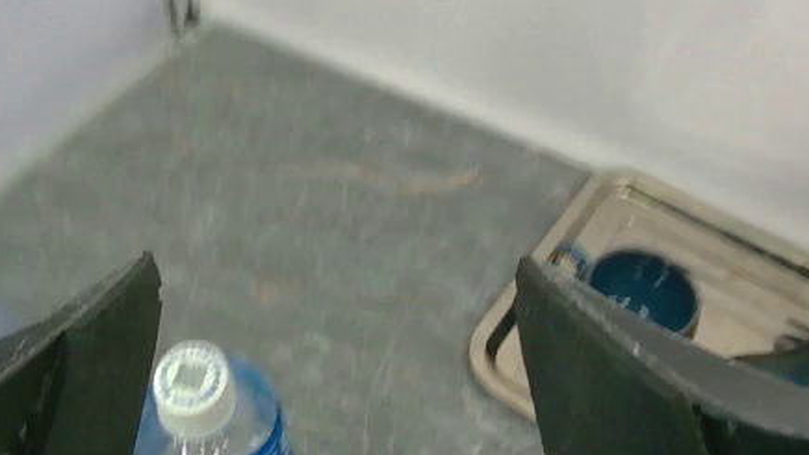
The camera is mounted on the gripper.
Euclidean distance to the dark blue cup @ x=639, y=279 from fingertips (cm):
41.4
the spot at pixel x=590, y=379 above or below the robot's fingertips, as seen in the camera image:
below
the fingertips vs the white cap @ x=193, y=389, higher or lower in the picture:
higher
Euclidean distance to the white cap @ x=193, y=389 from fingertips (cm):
14.9
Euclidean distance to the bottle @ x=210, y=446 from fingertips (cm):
17.0
